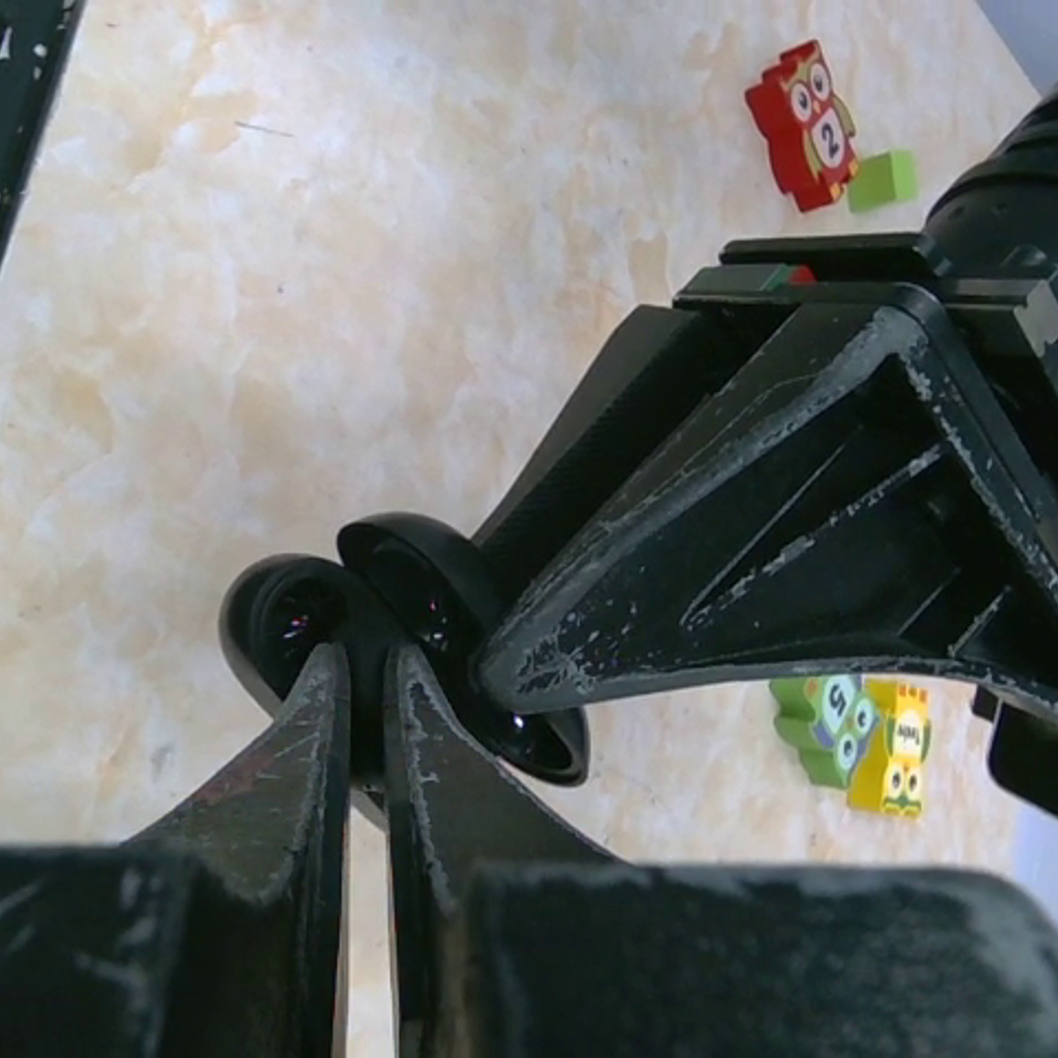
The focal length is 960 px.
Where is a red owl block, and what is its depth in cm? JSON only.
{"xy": [799, 109], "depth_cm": 44.9}
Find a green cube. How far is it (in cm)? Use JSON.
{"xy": [882, 186], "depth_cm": 49.8}
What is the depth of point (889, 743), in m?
0.495
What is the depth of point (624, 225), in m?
0.397
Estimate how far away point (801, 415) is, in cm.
13.8
